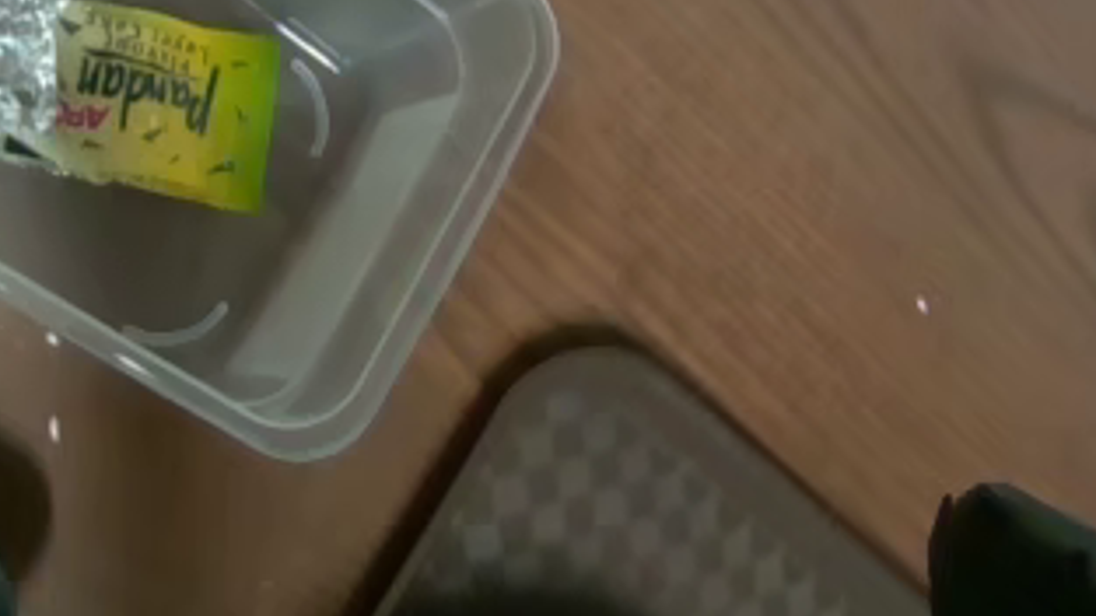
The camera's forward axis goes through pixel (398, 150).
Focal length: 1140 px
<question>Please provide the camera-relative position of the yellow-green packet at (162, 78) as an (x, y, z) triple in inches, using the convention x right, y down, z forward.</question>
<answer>(-2.7, -0.8, 13.0)</answer>
